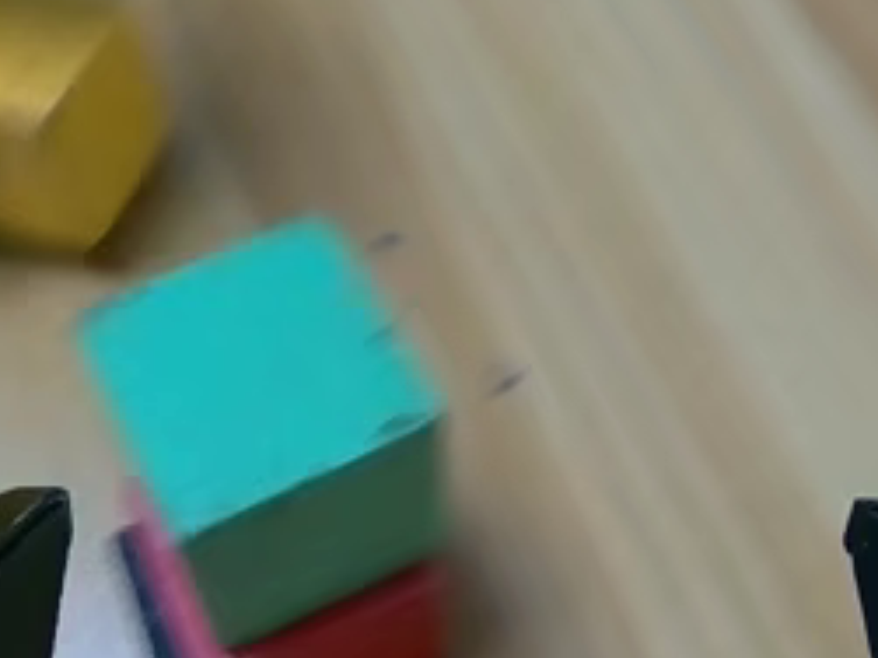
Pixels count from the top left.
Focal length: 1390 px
**In 'from the camera, the green block seen at (274, 404) is on the ___ of the yellow block seen at (26, 64)', which option is correct, right or left?**
Right.

**To slide the green block seen at (274, 404) horizontally in the image until it touches the yellow block seen at (26, 64), which way does the green block seen at (274, 404) move, right or left?**
Left.

**If the green block seen at (274, 404) were picked up and set down right beside the yellow block seen at (26, 64), would it have moved mostly away from the camera or toward the camera?**
Away from the camera.

